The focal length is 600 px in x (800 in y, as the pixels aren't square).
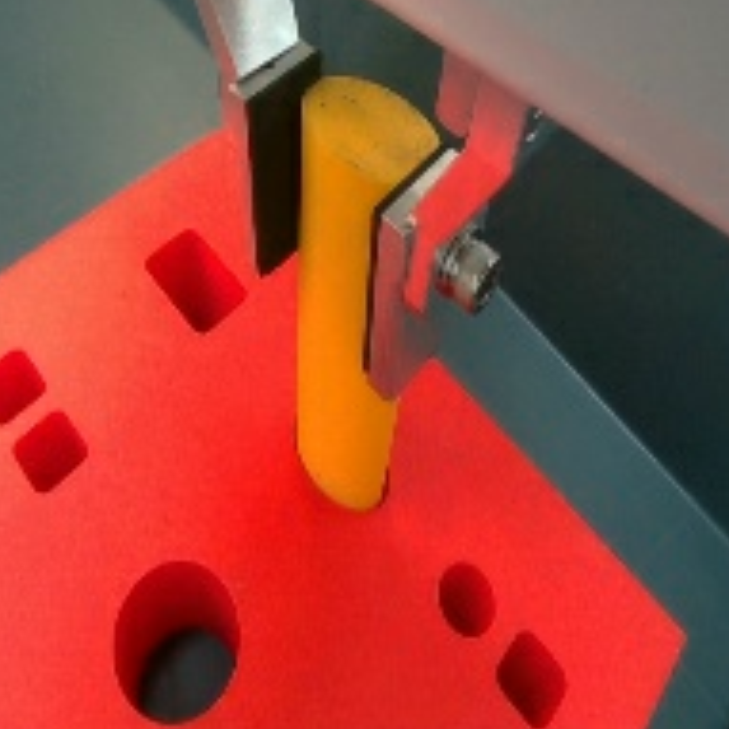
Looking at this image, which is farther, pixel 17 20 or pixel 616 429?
pixel 17 20

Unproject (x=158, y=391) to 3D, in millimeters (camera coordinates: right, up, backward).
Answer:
(-70, -7, -197)

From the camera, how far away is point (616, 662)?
0.186 meters

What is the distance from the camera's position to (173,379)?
201mm

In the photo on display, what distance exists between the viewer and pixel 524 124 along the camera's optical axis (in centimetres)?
9.4

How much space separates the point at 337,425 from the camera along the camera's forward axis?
17.1cm

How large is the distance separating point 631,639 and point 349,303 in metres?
0.125

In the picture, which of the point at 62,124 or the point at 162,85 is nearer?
the point at 62,124

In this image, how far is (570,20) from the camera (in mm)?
68

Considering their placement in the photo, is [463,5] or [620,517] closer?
[463,5]

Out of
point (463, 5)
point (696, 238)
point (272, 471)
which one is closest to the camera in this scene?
point (463, 5)

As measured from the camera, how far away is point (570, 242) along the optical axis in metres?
0.288

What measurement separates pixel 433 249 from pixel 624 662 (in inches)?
5.23

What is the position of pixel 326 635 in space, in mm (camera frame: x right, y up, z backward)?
(-11, -60, -172)

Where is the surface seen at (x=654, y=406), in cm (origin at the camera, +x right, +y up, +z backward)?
(13.1, -1.5, -28.2)

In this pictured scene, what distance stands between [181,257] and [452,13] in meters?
0.181

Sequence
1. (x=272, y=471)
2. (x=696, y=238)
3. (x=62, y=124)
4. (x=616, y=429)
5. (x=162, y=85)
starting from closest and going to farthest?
(x=272, y=471) < (x=696, y=238) < (x=616, y=429) < (x=62, y=124) < (x=162, y=85)

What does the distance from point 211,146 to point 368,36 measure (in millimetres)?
125

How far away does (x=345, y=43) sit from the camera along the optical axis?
1.142 ft

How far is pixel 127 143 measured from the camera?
31.7 centimetres

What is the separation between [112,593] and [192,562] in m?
0.024

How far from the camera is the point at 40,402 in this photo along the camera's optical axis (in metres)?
0.187

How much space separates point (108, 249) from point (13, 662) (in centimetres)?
11.6
